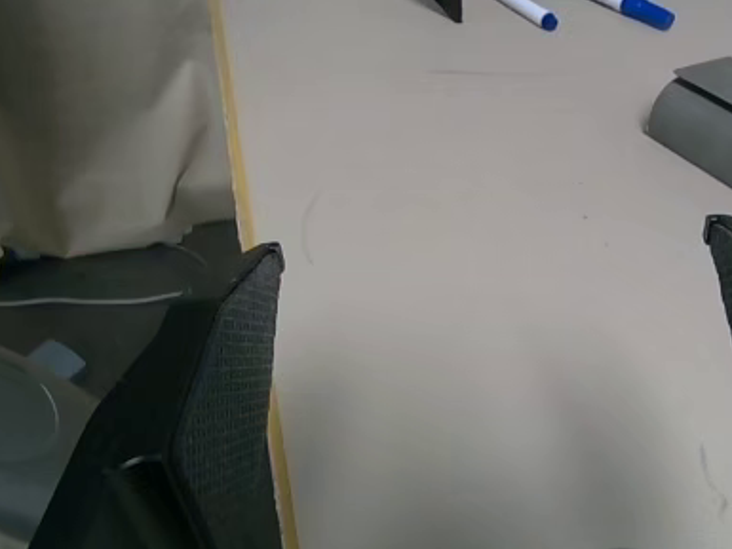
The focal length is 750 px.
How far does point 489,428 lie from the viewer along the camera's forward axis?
0.691ft

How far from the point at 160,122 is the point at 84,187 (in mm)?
172

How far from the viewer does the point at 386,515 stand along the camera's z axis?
19.1 centimetres

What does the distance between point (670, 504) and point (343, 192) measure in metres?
0.16

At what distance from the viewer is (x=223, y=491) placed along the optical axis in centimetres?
9.5

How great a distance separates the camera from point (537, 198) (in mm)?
290

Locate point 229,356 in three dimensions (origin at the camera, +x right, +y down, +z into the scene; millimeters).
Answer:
(-18, 11, 103)

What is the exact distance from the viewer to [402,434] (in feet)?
0.69

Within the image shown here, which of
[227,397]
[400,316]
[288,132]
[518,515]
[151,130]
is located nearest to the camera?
[227,397]

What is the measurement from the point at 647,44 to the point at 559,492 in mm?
298

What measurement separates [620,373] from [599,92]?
18.3 cm

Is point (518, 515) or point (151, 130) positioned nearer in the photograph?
point (518, 515)

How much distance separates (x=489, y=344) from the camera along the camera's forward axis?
0.23 meters

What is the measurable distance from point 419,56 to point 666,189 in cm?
14.7

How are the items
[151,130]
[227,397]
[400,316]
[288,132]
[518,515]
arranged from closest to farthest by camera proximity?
[227,397] < [518,515] < [400,316] < [288,132] < [151,130]

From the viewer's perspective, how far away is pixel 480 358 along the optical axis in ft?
0.75

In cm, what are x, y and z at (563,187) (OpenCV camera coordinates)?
(8.0, -3.5, 29.6)

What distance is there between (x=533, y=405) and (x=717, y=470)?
0.174 feet

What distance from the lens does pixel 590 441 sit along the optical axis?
0.680ft

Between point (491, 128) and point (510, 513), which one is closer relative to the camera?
point (510, 513)

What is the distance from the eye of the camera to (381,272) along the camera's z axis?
10.13 inches

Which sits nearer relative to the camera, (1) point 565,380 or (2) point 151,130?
(1) point 565,380

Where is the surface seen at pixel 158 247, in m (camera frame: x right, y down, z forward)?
(-0.370, -0.050, 1.391)
